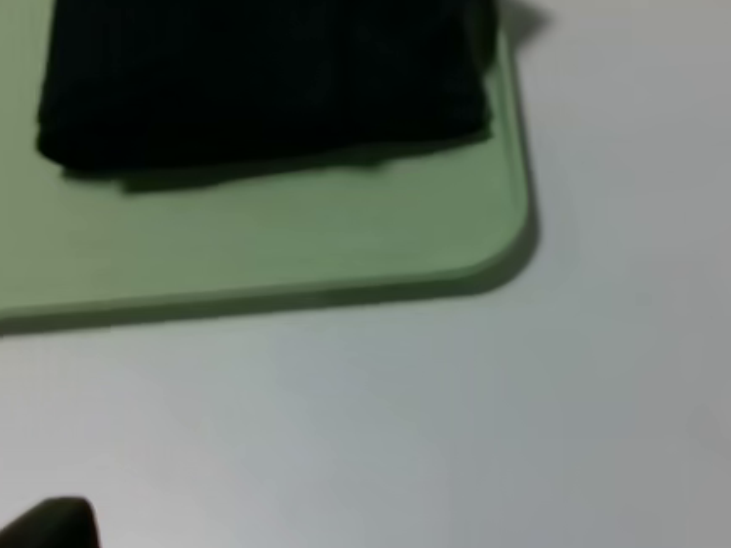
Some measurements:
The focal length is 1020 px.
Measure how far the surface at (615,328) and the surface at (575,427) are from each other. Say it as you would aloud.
Four centimetres.
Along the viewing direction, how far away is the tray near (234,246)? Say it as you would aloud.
Forty-two centimetres.
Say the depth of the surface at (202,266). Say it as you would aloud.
Forty-one centimetres.
